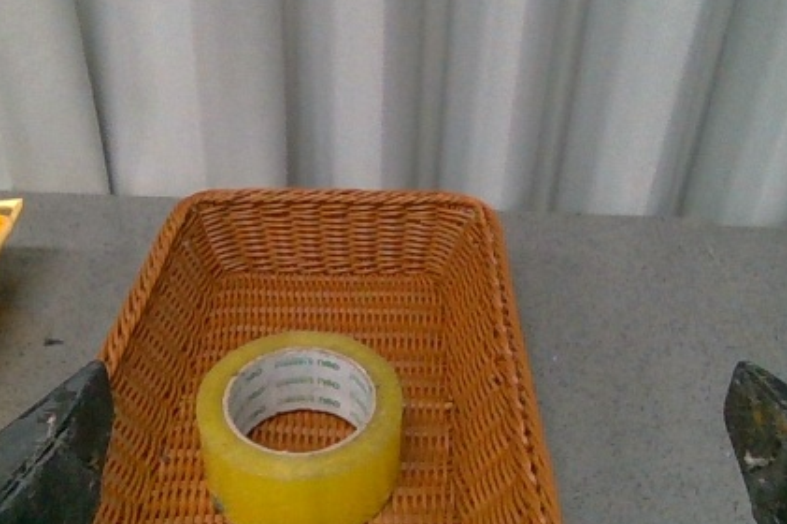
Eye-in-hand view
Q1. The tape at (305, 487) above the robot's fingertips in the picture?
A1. No.

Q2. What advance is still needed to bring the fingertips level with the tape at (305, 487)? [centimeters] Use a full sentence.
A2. Only counting the approach direction, the tape at (305, 487) is forward of the fingertip plane by 16.7 cm.

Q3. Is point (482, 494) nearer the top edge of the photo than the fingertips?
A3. No.

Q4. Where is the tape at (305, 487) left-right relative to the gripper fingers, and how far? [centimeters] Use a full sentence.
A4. Taken left-right from the claw, the tape at (305, 487) is located 2.6 cm left.

